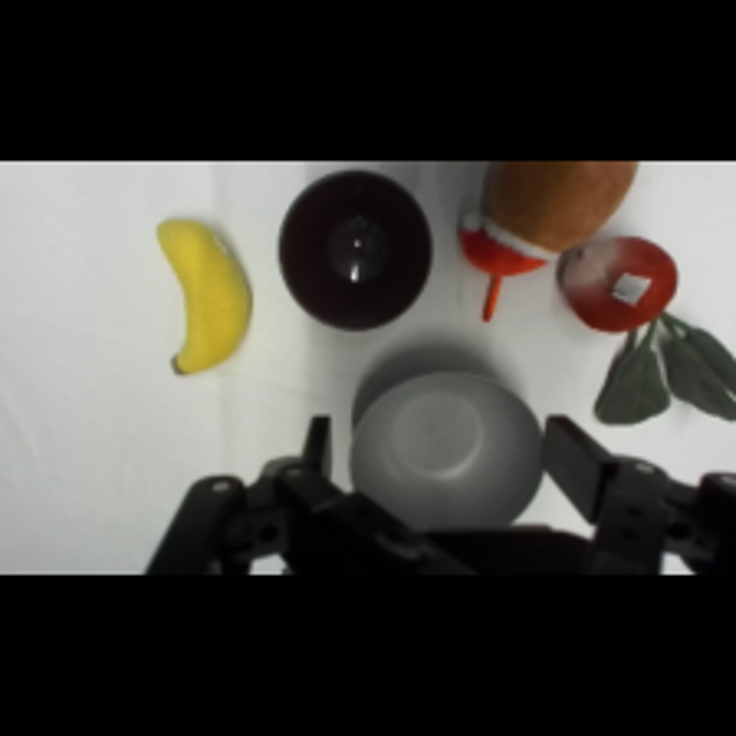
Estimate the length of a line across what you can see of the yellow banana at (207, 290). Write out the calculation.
Physical size ≈ 12.5 cm
Edges: (198, 220), (217, 364)
Size in pixels = √((217 − 198)² + (364 − 220)²) = 145 px
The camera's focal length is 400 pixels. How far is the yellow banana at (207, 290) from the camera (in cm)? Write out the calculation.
Distance from the camera = focal length × physical size / size in pixels = 400 × 12.5 / 145 = 34.5 cm
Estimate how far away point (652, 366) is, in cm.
37.2
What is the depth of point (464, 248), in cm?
34.1
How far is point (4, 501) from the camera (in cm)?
45.2
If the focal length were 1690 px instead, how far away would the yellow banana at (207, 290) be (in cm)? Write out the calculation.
Distance from the camera = focal length × physical size / size in pixels = 1690 × 12.5 / 145 = 145.7 cm
